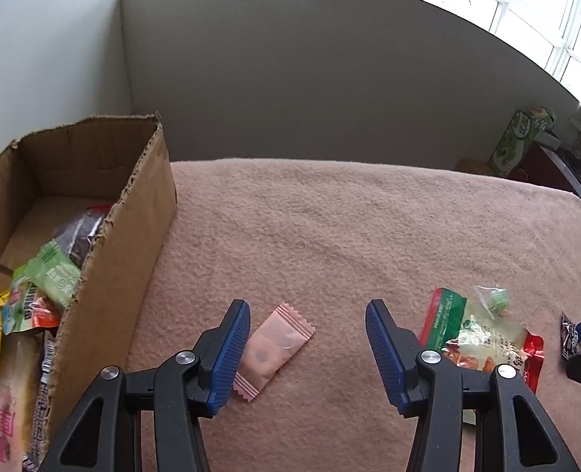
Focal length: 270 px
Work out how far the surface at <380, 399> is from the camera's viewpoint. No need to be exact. 11 cm
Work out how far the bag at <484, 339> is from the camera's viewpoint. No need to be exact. 12 cm
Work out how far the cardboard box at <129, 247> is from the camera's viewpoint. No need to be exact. 10 cm
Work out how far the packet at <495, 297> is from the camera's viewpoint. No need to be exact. 13 cm
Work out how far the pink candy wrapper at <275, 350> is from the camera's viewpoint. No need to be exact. 12 cm
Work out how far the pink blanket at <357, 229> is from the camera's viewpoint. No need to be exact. 17 cm
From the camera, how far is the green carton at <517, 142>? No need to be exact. 59 cm
